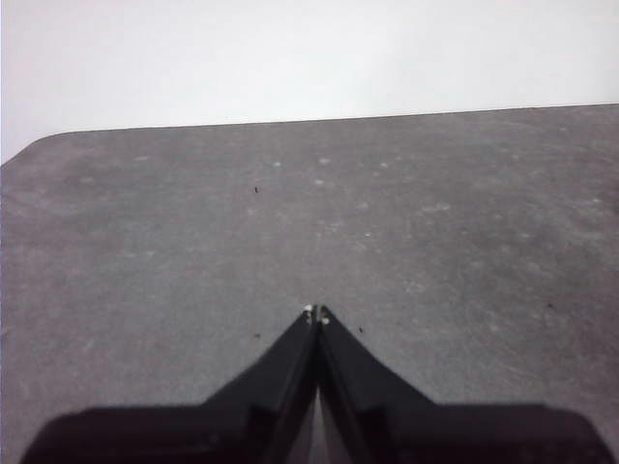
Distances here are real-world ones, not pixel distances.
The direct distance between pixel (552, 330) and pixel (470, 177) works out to 0.28 metres.
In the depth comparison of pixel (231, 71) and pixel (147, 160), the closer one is pixel (147, 160).
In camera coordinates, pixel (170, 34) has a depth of 0.70 metres.
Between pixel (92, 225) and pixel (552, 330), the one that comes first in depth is pixel (552, 330).
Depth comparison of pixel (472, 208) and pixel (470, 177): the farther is pixel (470, 177).
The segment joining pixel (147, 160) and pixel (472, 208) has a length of 0.44 metres.
